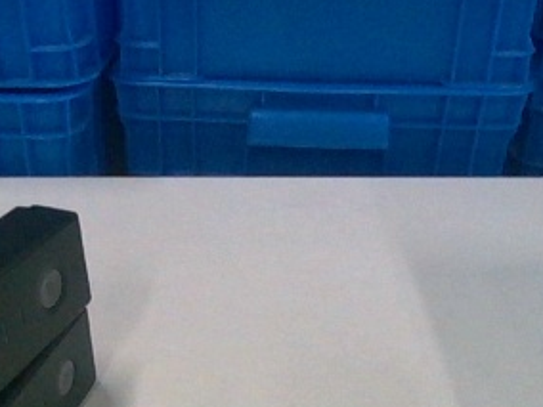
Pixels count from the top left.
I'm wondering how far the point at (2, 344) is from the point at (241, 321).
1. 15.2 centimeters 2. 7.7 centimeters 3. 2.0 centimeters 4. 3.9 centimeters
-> 1
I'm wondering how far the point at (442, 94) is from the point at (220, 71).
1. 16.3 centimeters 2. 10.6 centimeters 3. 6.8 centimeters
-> 1
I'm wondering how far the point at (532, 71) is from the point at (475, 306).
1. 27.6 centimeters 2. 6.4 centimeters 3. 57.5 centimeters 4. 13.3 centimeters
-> 1
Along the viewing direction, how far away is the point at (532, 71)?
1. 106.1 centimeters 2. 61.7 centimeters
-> 2
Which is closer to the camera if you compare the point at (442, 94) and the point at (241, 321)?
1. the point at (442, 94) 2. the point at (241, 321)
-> 2
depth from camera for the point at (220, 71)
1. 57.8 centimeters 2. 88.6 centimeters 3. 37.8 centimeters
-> 1
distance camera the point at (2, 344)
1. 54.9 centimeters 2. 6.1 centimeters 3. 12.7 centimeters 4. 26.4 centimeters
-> 4
